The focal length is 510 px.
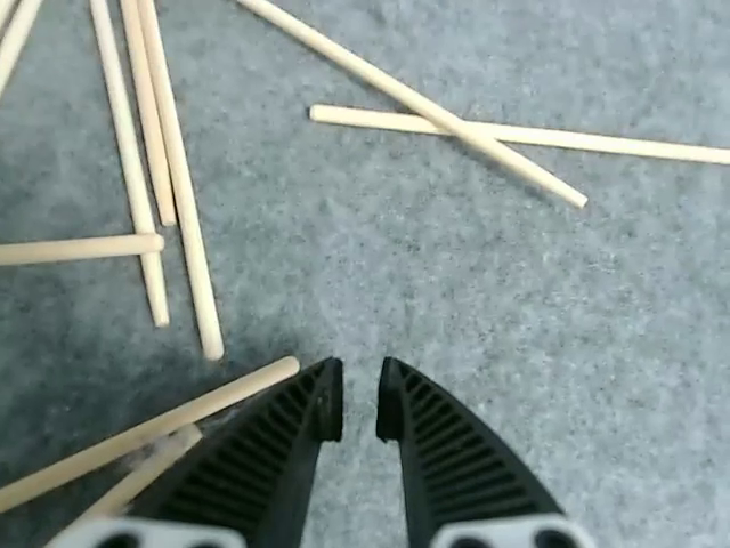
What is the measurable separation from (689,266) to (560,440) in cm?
8.1

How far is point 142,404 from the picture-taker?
0.14 meters

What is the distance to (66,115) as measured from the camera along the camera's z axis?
16.7cm

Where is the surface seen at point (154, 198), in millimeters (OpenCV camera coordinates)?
(-71, -24, 164)

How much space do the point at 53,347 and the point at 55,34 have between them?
10.9 centimetres

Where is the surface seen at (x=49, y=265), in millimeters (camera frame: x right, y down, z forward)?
(-96, -3, 150)

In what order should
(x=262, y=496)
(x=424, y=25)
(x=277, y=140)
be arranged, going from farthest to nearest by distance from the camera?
(x=424, y=25) → (x=277, y=140) → (x=262, y=496)

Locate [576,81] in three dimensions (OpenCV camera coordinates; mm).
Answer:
(78, -76, 204)

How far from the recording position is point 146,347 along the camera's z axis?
5.78 inches

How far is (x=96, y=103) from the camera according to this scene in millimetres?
170

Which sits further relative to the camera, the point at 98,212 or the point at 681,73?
the point at 681,73

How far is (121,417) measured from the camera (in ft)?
0.46

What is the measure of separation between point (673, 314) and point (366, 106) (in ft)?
0.42

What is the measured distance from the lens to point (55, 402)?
0.455ft

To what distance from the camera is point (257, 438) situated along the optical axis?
96mm

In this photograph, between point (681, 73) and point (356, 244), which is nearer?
point (356, 244)

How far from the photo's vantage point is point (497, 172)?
18.4 cm

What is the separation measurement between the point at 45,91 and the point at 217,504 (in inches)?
6.09

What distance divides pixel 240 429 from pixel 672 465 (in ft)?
0.44

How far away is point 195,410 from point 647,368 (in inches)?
5.51

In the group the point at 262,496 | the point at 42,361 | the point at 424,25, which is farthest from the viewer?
the point at 424,25

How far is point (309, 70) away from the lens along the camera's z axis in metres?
0.19

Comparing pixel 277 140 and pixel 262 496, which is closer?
pixel 262 496
